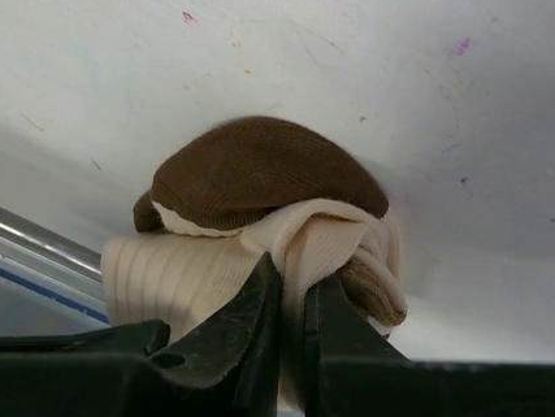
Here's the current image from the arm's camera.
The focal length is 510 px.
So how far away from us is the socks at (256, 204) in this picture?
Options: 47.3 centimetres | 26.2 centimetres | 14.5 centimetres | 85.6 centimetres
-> 14.5 centimetres
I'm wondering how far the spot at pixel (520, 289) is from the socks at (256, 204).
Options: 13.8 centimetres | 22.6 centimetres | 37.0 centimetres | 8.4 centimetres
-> 8.4 centimetres
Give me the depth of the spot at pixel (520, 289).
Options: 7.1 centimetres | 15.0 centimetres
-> 15.0 centimetres
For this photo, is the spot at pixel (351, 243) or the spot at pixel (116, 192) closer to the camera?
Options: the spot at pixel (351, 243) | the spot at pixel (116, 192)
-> the spot at pixel (351, 243)
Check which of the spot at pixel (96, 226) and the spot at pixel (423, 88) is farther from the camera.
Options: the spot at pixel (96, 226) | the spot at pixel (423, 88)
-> the spot at pixel (96, 226)
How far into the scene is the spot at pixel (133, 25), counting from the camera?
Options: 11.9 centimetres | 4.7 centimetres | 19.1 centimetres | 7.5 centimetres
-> 11.9 centimetres
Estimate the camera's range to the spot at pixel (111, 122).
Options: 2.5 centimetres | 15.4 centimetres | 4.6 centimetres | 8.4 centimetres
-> 15.4 centimetres
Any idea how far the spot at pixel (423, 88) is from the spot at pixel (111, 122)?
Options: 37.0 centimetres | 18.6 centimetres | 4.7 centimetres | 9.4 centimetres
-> 9.4 centimetres
